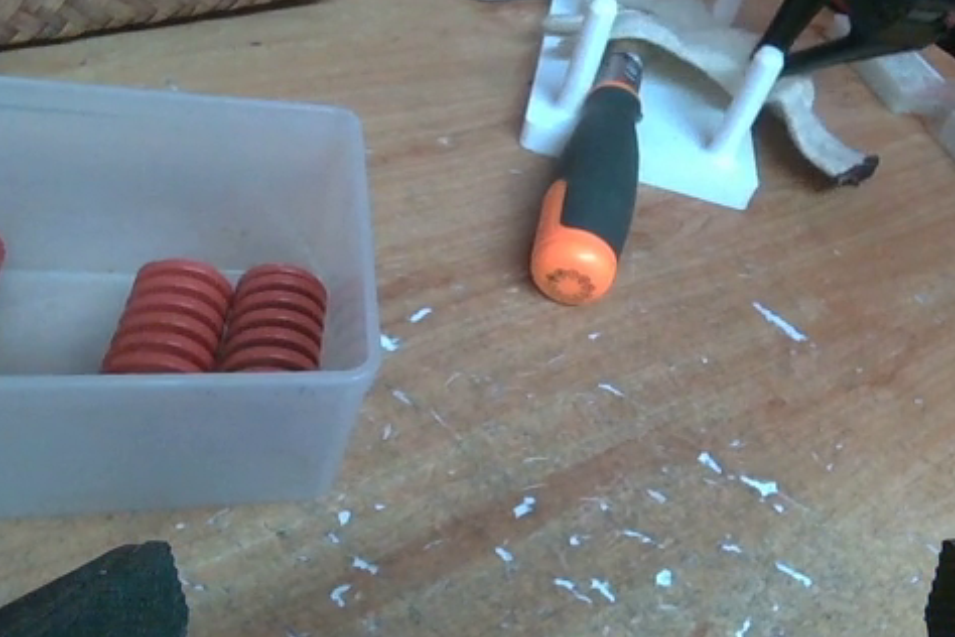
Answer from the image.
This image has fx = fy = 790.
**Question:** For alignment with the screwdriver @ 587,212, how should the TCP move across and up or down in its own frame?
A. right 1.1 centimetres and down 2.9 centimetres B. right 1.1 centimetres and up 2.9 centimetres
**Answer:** A

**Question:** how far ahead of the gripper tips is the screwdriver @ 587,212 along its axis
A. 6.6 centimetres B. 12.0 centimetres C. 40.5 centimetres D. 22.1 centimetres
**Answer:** D

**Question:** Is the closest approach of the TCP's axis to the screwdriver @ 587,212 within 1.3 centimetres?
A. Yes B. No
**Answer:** B

